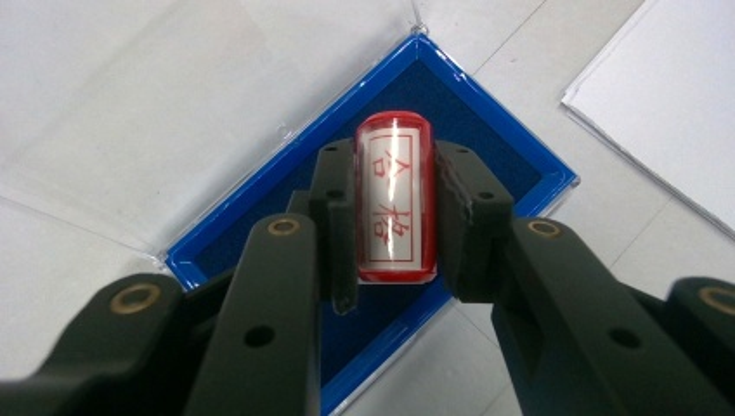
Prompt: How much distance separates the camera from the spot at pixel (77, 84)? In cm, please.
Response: roughly 17.1 centimeters

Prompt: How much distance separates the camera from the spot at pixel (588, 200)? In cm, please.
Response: roughly 14.9 centimeters

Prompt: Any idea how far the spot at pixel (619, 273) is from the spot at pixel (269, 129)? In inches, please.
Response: roughly 6.0 inches

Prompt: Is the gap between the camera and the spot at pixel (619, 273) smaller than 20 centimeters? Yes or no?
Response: yes

